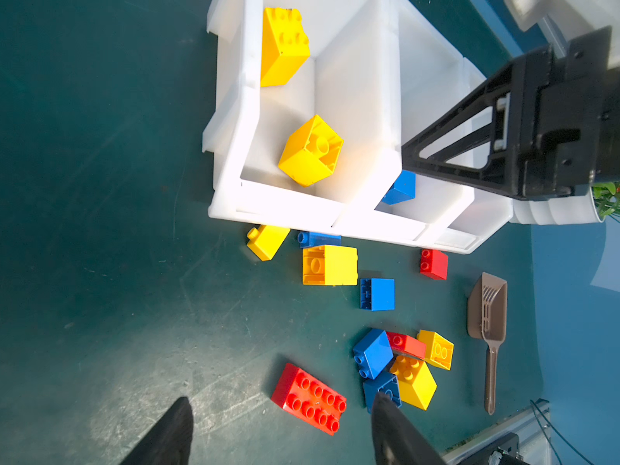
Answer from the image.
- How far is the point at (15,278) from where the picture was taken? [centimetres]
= 12
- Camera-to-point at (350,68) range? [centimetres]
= 23
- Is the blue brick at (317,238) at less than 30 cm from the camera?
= yes
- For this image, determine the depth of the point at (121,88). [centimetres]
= 16
